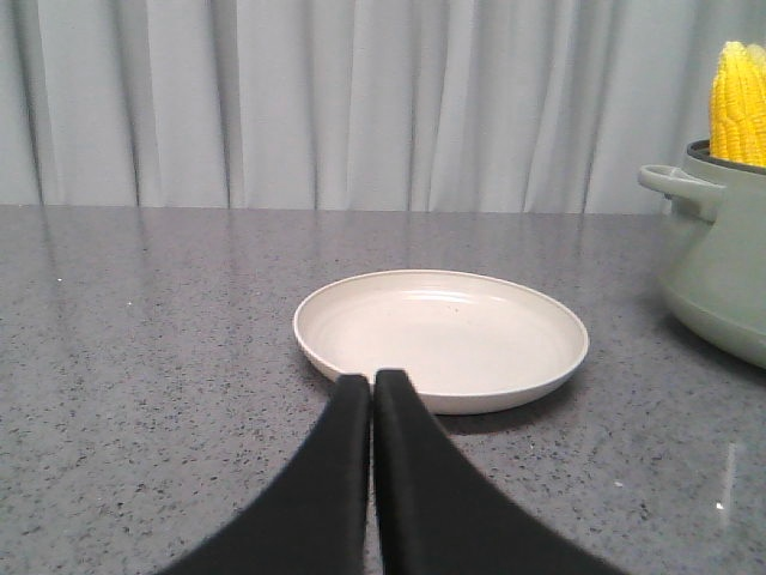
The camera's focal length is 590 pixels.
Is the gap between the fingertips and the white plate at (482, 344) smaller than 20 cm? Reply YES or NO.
NO

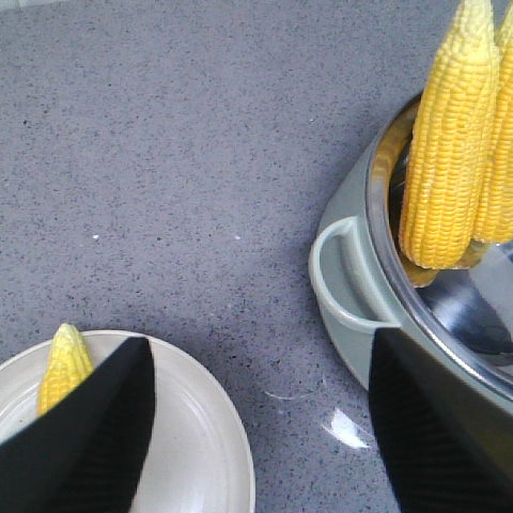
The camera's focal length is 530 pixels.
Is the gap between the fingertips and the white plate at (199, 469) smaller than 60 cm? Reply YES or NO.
YES

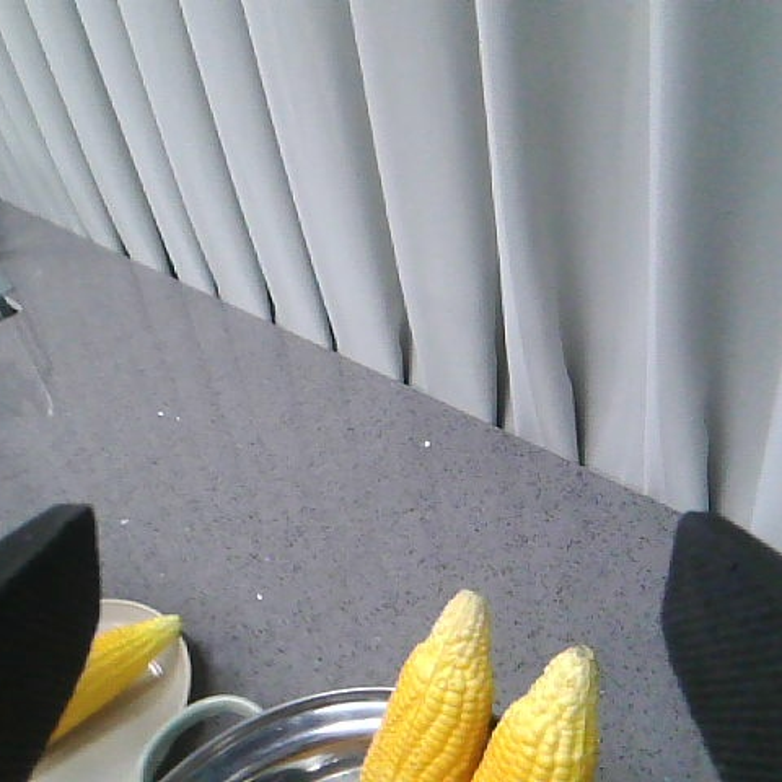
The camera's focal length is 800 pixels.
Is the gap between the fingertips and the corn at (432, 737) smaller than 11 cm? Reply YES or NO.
NO

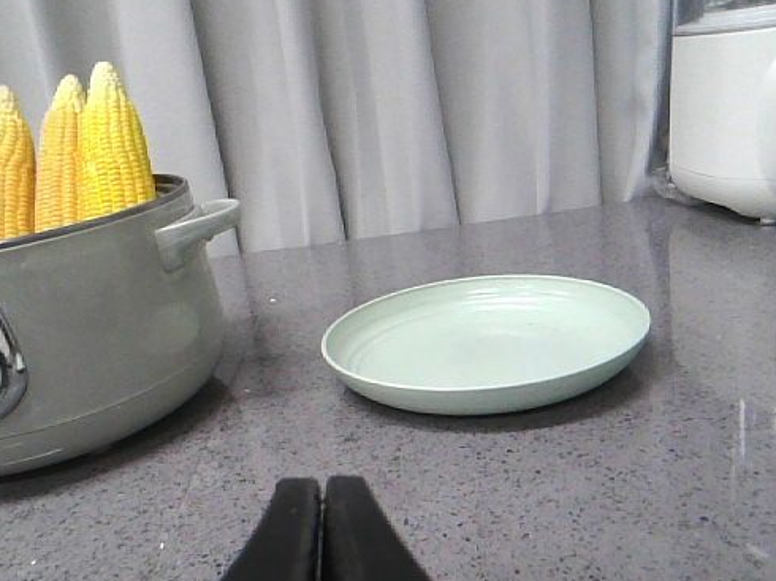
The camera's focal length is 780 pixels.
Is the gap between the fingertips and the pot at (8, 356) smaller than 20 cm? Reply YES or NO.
NO

